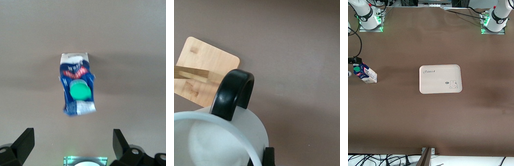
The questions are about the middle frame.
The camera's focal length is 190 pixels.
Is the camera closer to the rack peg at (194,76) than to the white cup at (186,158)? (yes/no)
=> No
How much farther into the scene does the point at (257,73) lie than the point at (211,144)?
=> 316 millimeters
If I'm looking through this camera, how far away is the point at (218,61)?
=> 515 millimeters
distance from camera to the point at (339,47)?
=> 460 millimeters
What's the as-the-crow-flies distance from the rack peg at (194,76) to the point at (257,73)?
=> 174 millimeters
